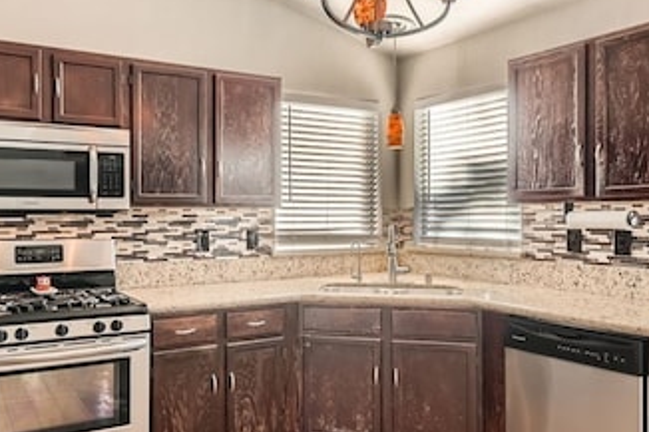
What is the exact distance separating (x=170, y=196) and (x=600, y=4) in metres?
2.60

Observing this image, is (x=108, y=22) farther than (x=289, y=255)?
No

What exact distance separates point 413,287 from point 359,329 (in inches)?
18.0

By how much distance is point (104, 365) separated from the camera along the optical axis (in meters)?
2.71

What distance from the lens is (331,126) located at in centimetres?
440

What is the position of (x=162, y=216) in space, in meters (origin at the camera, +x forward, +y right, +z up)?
(3.58, -1.00, 0.00)

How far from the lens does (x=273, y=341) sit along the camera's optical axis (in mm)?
3319

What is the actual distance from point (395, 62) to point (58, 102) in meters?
2.67

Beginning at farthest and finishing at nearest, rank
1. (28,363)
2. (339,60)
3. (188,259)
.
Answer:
1. (339,60)
2. (188,259)
3. (28,363)

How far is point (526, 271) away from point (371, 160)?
140 cm

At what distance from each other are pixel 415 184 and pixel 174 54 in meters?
2.01

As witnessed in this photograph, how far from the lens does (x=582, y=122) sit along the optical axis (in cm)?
317

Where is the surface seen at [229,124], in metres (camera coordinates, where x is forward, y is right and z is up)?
(3.52, -0.57, 0.54)

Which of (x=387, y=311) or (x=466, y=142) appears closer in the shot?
(x=387, y=311)

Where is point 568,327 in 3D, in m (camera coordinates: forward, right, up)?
(2.84, 1.09, -0.51)

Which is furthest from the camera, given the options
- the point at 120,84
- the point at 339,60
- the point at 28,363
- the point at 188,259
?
the point at 339,60

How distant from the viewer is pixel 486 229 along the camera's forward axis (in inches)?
162

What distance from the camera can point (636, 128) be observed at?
2.94 m

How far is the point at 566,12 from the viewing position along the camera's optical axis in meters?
3.65

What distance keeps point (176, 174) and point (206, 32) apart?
3.43 feet

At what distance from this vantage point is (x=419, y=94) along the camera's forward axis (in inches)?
181

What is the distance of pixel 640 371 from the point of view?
2.58 metres

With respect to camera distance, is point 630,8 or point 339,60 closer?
point 630,8
